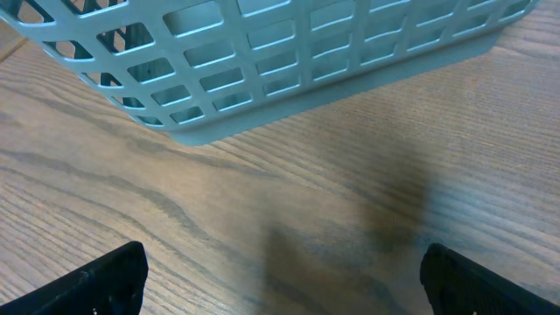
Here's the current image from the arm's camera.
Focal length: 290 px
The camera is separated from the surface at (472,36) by 21.1 cm.
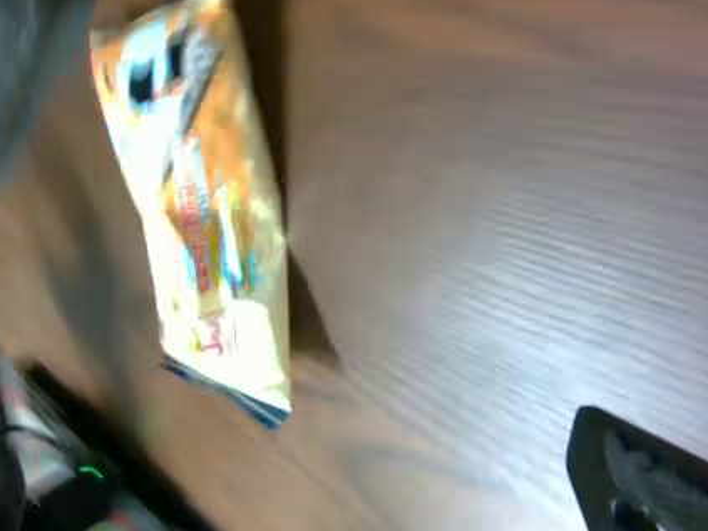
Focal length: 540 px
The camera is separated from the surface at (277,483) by 35.2 cm.
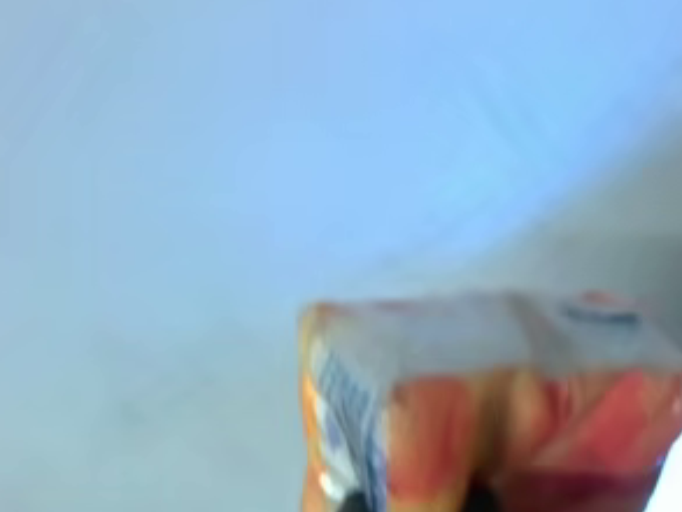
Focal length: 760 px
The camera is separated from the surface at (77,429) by 32.1 cm.
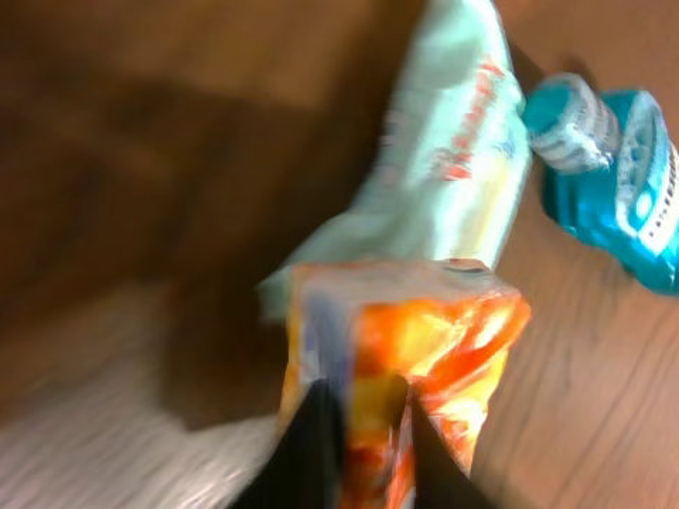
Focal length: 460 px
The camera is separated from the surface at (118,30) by 11.6 cm.
